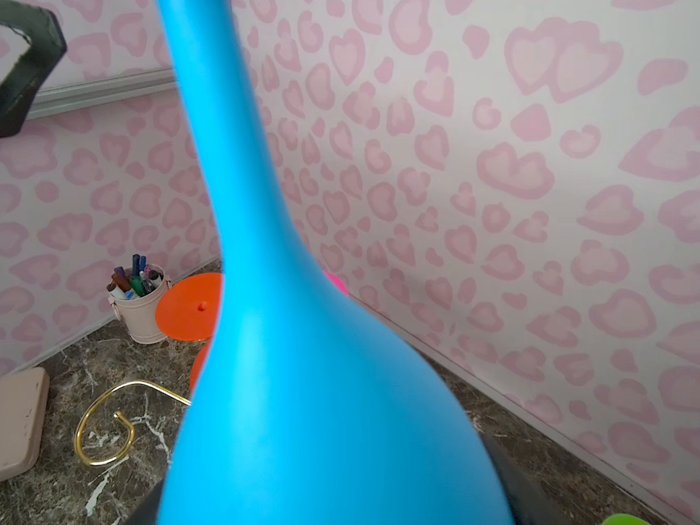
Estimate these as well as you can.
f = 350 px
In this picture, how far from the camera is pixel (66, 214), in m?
It's about 0.624 m away.
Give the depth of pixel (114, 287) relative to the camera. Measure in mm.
It's roughly 591 mm from the lens.
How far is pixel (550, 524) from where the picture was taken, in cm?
Depth: 6.4 cm.
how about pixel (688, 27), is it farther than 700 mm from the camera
No
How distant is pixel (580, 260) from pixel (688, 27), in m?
0.251 m or so.
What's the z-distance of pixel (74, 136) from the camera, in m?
I'd say 0.585 m.
